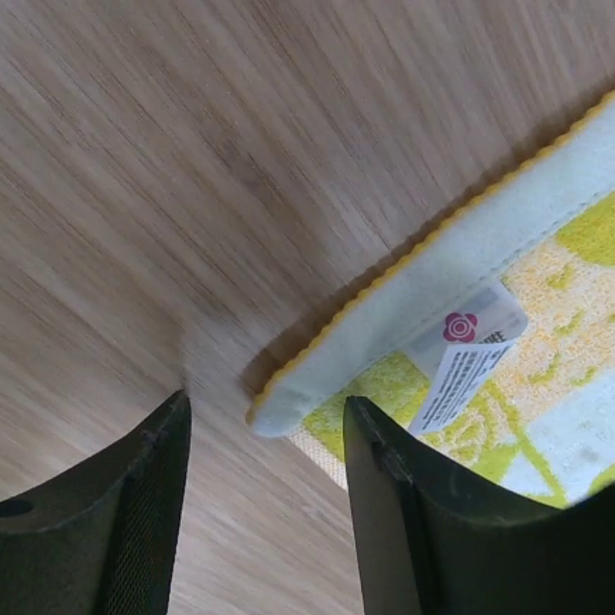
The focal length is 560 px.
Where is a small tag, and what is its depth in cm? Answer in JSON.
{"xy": [461, 349], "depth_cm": 13.7}
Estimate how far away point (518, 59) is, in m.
0.113
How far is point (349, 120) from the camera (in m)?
0.115
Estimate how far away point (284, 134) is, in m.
0.115
